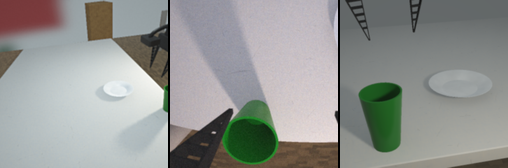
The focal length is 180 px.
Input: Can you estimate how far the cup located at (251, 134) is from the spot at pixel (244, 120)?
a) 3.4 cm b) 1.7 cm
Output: a
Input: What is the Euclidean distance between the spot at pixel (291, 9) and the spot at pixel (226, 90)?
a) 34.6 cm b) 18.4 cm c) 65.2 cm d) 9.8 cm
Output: b
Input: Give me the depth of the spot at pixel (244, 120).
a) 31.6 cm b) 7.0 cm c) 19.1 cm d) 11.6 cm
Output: a
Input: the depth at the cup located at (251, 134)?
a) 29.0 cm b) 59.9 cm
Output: a
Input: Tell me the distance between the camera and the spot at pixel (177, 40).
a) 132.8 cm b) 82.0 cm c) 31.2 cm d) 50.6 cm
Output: c
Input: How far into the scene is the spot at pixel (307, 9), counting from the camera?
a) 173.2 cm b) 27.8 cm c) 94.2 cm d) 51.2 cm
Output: b
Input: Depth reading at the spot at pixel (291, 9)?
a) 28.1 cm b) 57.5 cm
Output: a
